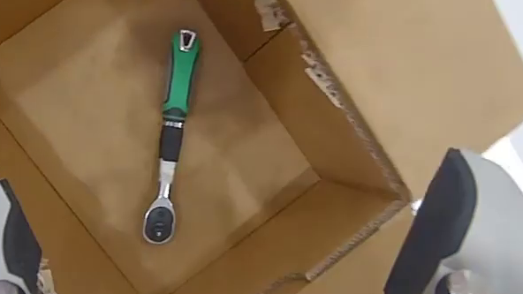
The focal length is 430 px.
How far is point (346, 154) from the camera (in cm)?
34.2
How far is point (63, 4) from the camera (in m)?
0.400
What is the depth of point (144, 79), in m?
0.415
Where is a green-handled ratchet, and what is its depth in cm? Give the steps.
Pixel: (159, 223)
Opposite edges: (156, 244), (186, 29)
Span in the image = sqrt((186 - 156)^2 + (244 - 29)^2) = 217 px
Real span ≈ 20.4 cm
Distance from the camera = focal length * real span / span in the image = 430 * 20.4 / 217 = 40.4 cm
